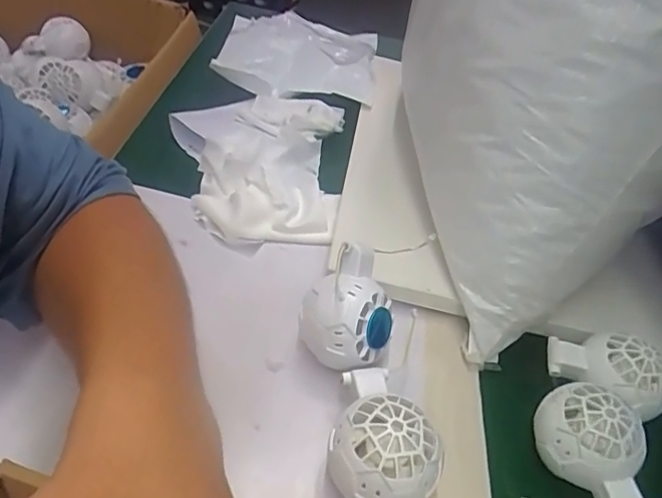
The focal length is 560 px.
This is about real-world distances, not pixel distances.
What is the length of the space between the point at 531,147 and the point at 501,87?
46mm

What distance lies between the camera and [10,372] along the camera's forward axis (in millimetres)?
344

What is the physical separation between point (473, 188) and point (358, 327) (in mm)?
133

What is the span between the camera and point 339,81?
616 mm

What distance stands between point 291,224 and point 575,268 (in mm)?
219

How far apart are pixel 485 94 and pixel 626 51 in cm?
8.6

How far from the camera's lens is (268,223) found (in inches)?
18.25

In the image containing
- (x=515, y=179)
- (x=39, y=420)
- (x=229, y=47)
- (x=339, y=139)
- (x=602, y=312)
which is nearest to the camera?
(x=39, y=420)

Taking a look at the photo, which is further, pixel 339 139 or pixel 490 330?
pixel 339 139

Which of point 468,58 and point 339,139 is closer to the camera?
point 468,58

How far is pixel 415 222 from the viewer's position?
0.478 meters

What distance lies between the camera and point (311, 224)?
0.470m

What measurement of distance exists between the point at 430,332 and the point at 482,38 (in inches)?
8.25

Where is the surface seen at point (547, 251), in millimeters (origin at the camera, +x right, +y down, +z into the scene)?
(145, 2, 377)

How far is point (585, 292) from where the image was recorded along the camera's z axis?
430 mm

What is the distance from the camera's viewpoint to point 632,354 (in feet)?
1.231

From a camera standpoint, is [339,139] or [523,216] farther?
[339,139]

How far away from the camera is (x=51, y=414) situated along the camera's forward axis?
0.343 metres

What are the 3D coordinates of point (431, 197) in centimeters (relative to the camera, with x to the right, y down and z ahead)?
(8.0, -4.1, 44.4)

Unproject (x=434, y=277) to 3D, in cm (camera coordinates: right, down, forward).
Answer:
(7.8, 2.2, 42.2)

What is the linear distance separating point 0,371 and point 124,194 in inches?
5.30

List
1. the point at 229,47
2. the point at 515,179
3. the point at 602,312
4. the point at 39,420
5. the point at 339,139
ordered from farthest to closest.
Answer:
1. the point at 229,47
2. the point at 339,139
3. the point at 602,312
4. the point at 515,179
5. the point at 39,420

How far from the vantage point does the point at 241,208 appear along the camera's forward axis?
0.471 meters
